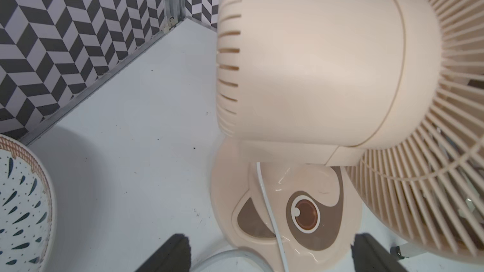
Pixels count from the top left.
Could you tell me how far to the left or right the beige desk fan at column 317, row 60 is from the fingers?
For the beige desk fan at column 317, row 60: 3.3 cm to the right.
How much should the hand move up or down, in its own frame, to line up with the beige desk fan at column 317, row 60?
Move 6.0 cm up.
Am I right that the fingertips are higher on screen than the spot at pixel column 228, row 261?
Yes.
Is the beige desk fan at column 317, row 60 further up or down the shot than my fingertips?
The beige desk fan at column 317, row 60 is further up in the shot.
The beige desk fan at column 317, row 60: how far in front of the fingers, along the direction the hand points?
4.2 cm or so.
